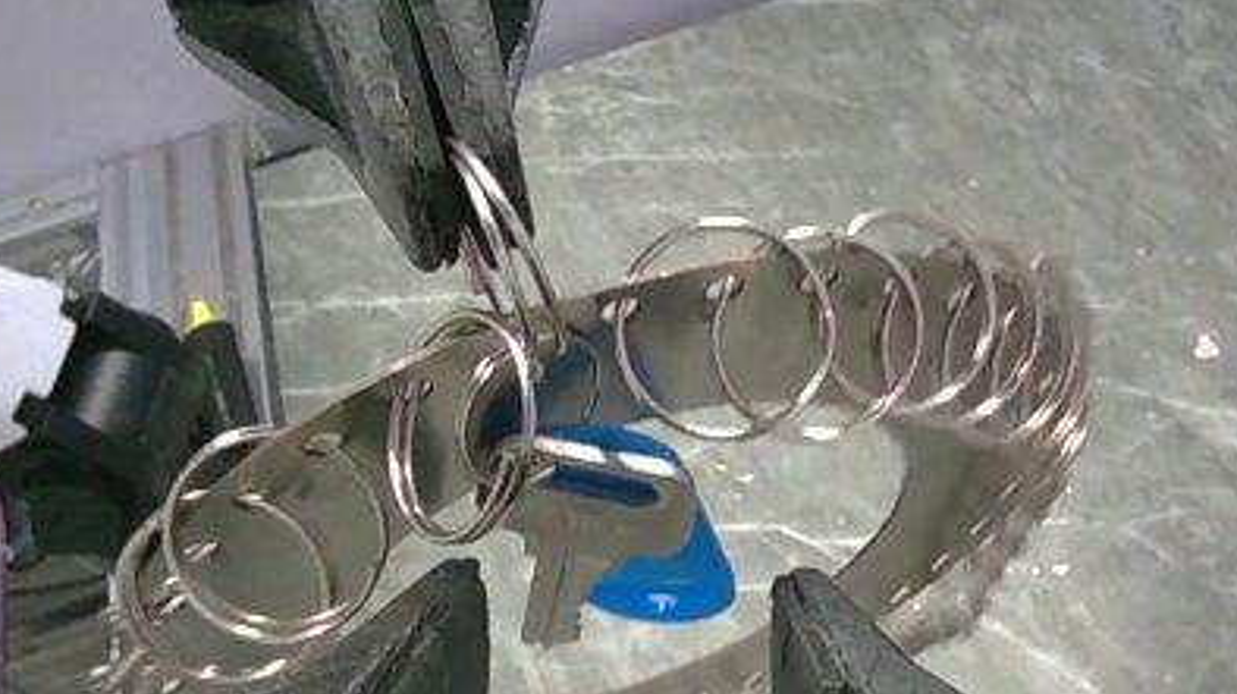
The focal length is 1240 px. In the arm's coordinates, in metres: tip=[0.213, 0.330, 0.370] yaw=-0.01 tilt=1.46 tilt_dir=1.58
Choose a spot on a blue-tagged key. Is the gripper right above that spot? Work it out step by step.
Blue-tagged key: at (629, 535)
Going straight down, the gripper lands at: (650, 576)
Offset right in the image ≈ -0.001 m
Offset up in the image ≈ 0.003 m
Image right, in the arm's axes = (cos(yaw), sin(yaw)) = (cos(-0.01), sin(-0.01)) = (1.000, -0.010)
Image up, in the arm's axes = (-sin(yaw), cos(yaw)) = (0.010, 1.000)
Move = offset right × image right + offset up × image up = -0.001 × (1.000, -0.010) + 0.003 × (0.010, 1.000) = (-0.001, 0.003) m
Goal = tip + move = (0.213, 0.330) + (-0.001, 0.003) = (0.212, 0.333) m
Length of the move = √((-0.001)² + 0.003²) = 0.003 m
Lined up (within 0.02 m)? 0.003 < 0.02, so yes
